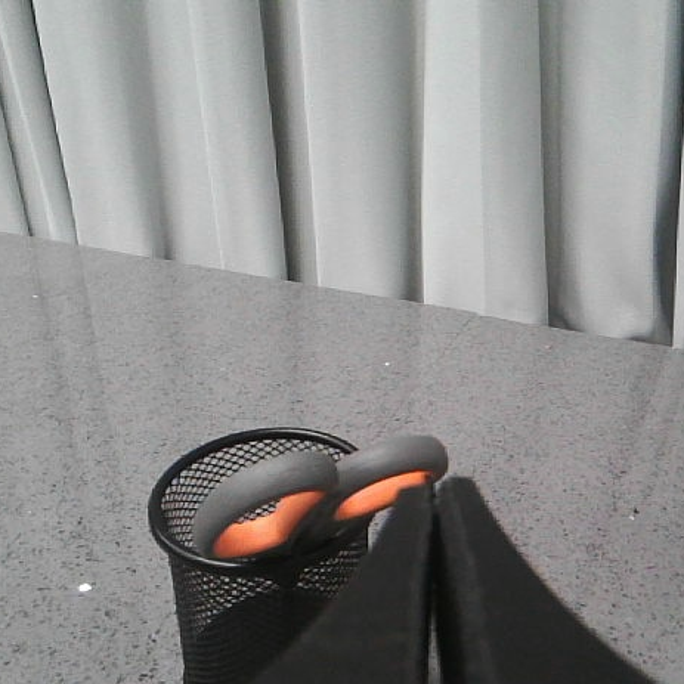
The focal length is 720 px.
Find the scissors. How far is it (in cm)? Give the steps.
Pixel: (319, 488)
Endpoints: (192, 526), (447, 467)
Size in pixels = sqrt((447 - 192)^2 + (526 - 467)^2) = 262 px
Real size ≈ 7.5 cm
Distance from the camera = focal length * real size / size in pixels = 720 * 7.5 / 262 = 20.6 cm
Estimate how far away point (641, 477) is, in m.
0.47
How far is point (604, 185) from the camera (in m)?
0.67
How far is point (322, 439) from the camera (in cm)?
32.2
